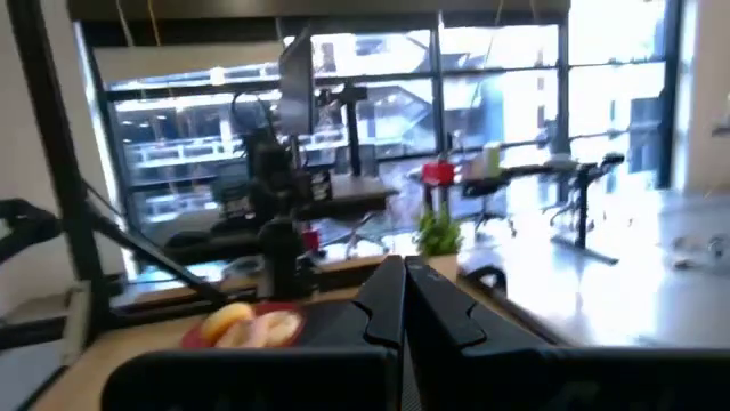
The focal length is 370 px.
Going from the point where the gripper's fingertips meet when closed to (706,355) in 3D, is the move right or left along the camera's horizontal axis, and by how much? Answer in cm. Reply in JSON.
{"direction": "right", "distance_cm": 2.1}

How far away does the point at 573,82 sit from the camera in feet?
12.249

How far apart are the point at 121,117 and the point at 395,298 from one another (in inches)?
139.71

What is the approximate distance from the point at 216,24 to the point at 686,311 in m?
3.669

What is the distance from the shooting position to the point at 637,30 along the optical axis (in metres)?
3.776

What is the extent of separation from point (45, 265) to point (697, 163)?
6104 mm

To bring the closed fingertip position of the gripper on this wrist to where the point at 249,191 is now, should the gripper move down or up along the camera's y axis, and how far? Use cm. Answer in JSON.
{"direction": "up", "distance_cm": 4.4}

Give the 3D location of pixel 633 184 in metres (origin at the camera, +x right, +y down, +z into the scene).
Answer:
(2.916, -0.251, 4.074)

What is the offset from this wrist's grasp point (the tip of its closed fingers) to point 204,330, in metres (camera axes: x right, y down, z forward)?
(-0.271, 0.174, 0.465)

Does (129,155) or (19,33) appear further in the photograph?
(129,155)

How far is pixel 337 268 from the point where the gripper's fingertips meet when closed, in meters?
0.773

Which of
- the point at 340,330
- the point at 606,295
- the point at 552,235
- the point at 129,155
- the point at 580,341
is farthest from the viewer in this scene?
the point at 552,235

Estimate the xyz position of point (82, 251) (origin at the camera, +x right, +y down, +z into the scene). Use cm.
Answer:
(-53.4, 8.3, 67.6)

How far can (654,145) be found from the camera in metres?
4.036

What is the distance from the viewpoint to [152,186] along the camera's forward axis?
10.069ft

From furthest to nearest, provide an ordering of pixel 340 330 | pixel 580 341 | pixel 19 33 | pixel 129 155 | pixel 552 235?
pixel 552 235
pixel 129 155
pixel 19 33
pixel 580 341
pixel 340 330

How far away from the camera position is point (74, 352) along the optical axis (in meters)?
0.618

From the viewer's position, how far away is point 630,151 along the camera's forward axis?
3.984 m

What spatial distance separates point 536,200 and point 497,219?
473 millimetres

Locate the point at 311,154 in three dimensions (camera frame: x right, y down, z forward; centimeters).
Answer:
(-50.0, -44.0, 311.5)

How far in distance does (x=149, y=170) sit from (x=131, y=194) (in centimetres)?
25.0

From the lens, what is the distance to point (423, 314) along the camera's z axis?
0.079 meters

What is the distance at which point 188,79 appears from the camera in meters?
2.970

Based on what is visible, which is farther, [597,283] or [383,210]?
[597,283]

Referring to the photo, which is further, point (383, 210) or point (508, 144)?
point (508, 144)

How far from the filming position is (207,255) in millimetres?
1033

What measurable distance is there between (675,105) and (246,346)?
16.451 feet
